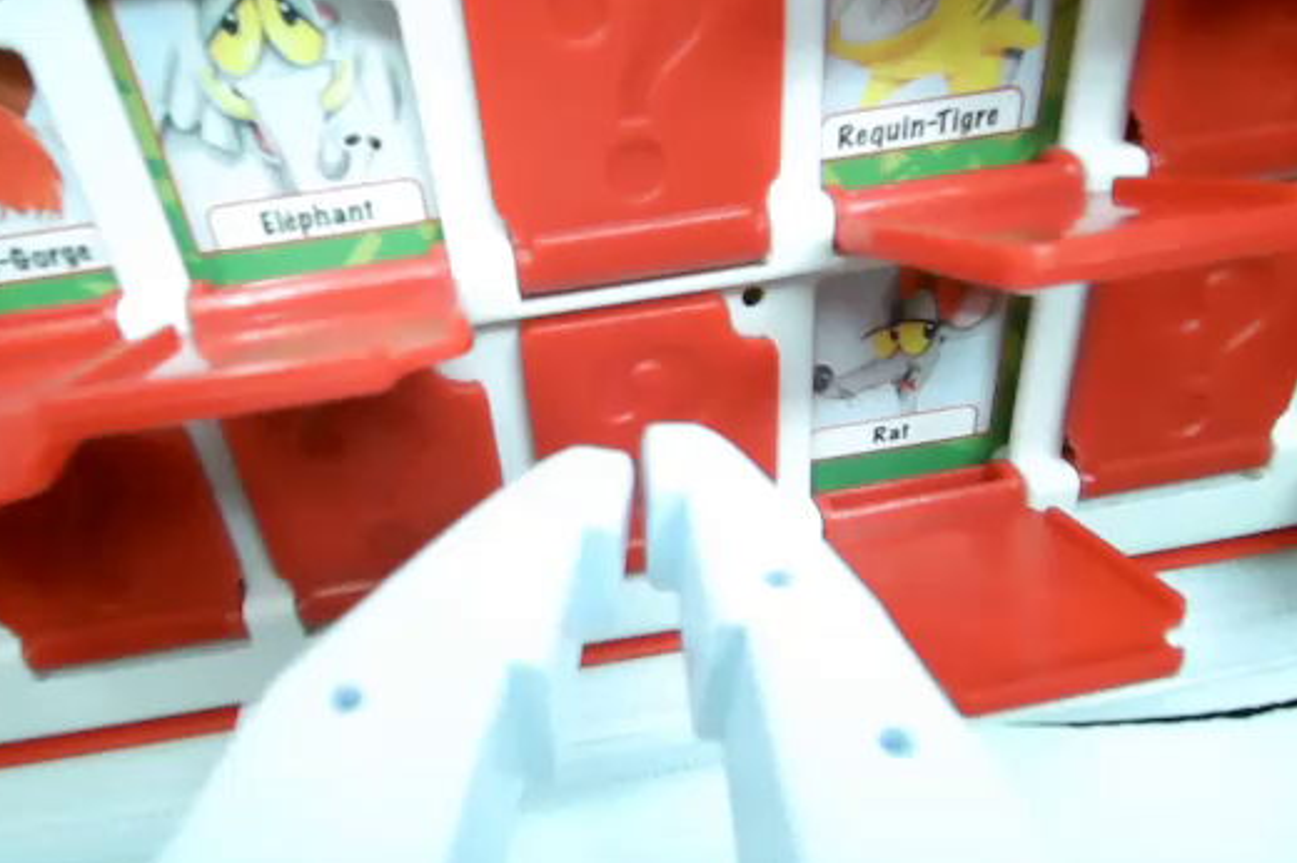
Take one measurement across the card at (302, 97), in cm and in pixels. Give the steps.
Physical size: about 2.6 cm
Endpoints: (137, 128), (406, 79)
Size in the image = sqrt((406 - 137)^2 + (128 - 79)^2) = 273 px
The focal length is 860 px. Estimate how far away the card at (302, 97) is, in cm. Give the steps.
Distance from the camera = focal length * physical size / size in the image = 860 * 2.6 / 273 = 8.2 cm
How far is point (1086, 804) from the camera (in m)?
0.128
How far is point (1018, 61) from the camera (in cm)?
8.9
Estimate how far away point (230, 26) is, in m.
0.079
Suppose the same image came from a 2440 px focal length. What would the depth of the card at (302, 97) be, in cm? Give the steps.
Distance from the camera = focal length * physical size / size in the image = 2440 * 2.6 / 273 = 23.2 cm
